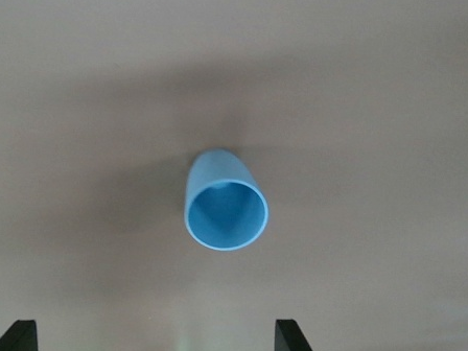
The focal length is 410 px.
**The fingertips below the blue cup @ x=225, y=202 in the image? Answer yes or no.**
yes

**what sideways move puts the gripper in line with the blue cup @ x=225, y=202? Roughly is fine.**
right: 2in

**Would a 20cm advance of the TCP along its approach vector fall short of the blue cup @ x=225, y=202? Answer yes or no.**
yes

